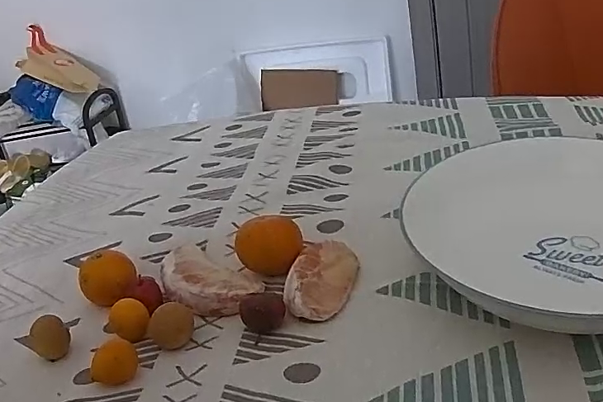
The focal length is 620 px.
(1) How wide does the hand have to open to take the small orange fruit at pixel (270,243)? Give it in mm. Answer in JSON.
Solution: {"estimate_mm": 42}
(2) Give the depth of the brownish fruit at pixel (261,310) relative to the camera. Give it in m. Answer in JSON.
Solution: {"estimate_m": 0.333}
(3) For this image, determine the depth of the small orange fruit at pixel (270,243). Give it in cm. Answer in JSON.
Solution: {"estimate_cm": 37.1}
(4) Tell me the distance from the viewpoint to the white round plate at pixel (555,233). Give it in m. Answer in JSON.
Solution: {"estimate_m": 0.368}
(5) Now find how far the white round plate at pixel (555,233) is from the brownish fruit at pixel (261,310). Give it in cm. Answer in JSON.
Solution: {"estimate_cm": 18.8}
